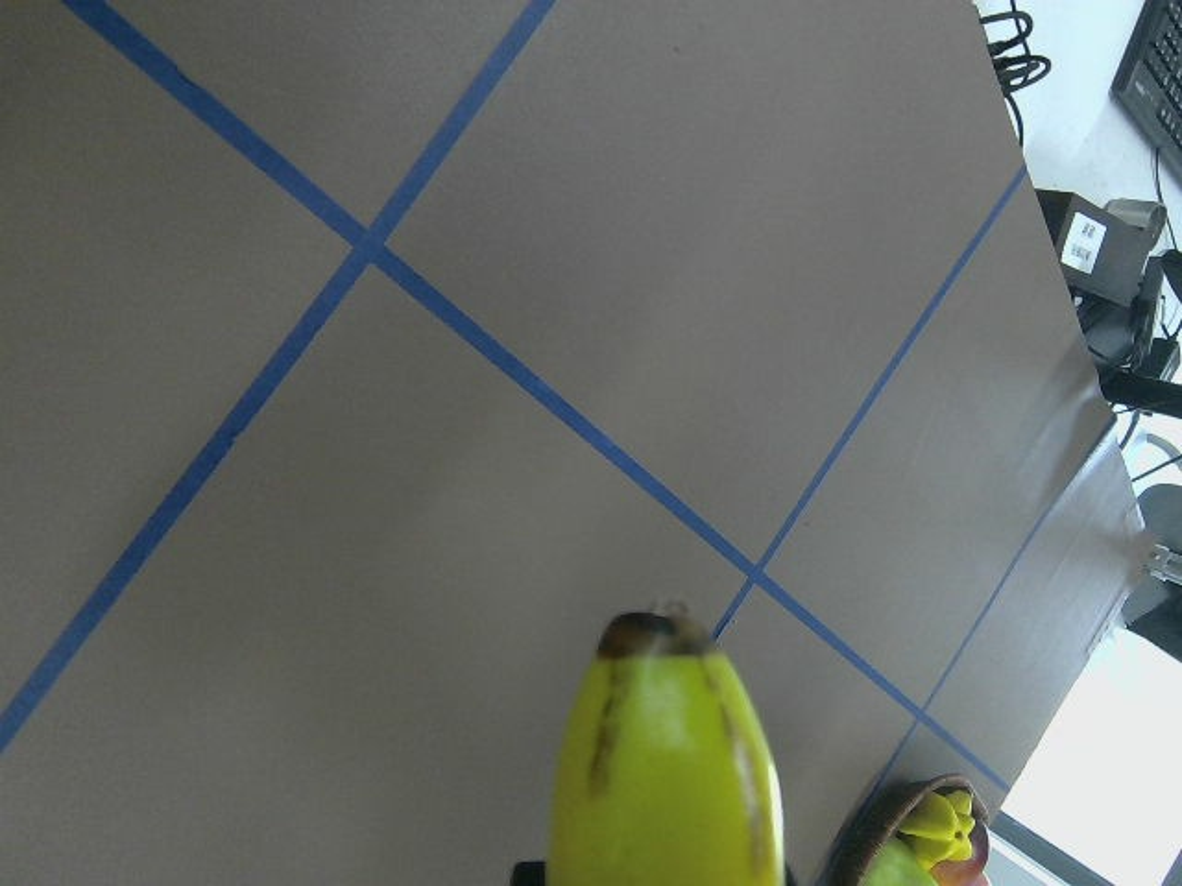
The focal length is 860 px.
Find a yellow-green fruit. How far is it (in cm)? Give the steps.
Location: (667, 794)
Edge pixels: (562, 749), (767, 749)
Size in pixels = 767 − 562 = 205 px
True size ≈ 2.9 cm
Distance = focal length × true size ÷ size in pixels = 860 × 2.9 ÷ 205 = 12.2 cm
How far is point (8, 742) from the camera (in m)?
0.359
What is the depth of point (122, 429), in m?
0.347
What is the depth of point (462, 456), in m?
0.453
